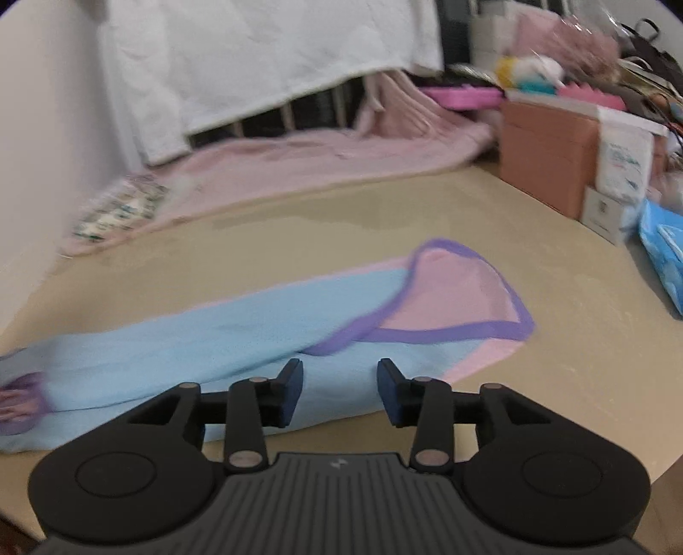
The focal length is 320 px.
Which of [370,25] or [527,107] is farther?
[370,25]

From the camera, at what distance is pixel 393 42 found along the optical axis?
51.0cm

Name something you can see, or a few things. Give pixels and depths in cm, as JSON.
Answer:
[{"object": "garment", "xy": [205, 341], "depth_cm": 19.1}, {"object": "pink blanket", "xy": [320, 157], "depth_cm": 59.0}, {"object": "tan table", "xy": [341, 213], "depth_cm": 37.4}]

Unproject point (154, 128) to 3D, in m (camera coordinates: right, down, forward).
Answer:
(-0.420, -0.369, 0.565)

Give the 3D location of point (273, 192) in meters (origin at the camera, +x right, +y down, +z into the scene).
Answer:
(-0.101, -0.151, 0.464)

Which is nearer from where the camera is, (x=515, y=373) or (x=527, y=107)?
(x=515, y=373)

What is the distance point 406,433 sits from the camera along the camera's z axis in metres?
0.143

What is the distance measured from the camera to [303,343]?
17.7cm

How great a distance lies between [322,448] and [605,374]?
0.563 ft

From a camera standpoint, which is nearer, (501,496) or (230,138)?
(501,496)

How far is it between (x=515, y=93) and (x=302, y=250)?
0.382 metres

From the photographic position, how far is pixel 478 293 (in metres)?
0.220

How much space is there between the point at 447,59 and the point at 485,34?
0.123 metres

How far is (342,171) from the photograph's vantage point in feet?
1.639

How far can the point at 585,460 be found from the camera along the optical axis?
46 mm

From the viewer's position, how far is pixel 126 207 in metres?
0.430

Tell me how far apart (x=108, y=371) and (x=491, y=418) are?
0.829ft

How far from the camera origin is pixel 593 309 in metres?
0.186
